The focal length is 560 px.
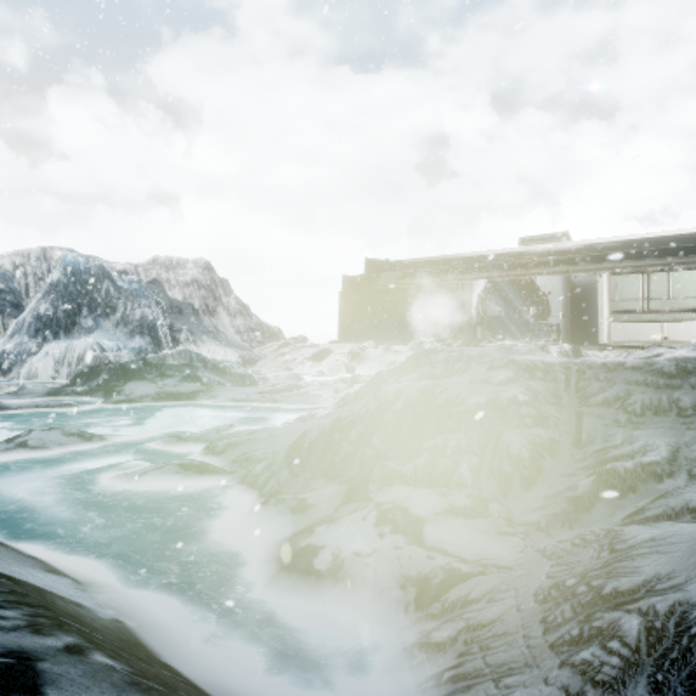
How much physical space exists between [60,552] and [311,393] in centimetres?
908

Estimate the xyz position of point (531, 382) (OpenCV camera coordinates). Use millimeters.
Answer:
(1956, 373, 5916)

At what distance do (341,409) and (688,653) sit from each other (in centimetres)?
625

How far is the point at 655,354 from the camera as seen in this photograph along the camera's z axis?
638 inches

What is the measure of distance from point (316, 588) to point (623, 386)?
370 centimetres

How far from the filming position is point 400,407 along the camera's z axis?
591 centimetres

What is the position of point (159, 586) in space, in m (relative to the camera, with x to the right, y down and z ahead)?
(-1.37, 1.74, 4.16)

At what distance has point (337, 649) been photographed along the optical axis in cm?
332

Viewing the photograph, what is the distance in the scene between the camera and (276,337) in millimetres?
30259

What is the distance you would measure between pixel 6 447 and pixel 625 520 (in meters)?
7.82

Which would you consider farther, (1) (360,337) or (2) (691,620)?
(1) (360,337)

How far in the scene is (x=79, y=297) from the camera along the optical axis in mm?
24541

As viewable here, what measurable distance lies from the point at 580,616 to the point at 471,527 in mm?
1447

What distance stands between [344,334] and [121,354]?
16.0m

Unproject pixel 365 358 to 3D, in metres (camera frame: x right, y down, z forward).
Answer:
(0.72, 0.42, 22.30)

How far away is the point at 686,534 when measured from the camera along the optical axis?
2926mm

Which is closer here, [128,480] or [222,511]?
[222,511]

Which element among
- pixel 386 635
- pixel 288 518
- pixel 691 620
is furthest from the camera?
pixel 288 518

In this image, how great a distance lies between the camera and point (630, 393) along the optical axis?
5401 mm

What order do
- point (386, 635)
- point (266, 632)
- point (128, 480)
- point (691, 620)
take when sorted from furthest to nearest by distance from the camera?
point (128, 480) > point (266, 632) > point (386, 635) > point (691, 620)

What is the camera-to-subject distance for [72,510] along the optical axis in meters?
6.13

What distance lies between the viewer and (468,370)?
22.6 ft

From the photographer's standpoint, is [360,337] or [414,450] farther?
[360,337]
